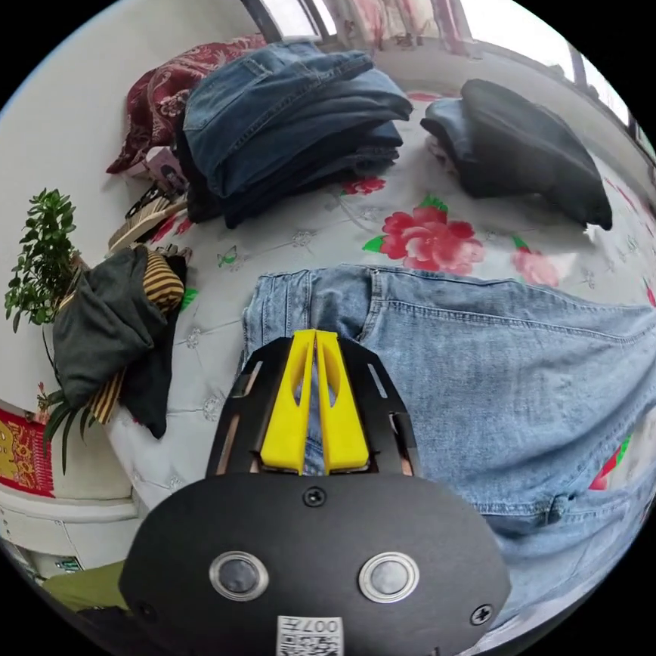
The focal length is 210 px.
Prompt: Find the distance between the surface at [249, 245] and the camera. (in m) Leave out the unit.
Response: 0.37

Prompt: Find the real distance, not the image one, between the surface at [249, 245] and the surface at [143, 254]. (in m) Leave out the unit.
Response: 0.22

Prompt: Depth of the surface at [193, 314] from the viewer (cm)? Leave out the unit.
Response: 34

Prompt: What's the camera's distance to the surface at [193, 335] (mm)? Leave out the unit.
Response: 323

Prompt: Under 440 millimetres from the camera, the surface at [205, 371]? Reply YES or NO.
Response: YES.

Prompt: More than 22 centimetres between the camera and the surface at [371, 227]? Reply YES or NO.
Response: YES.

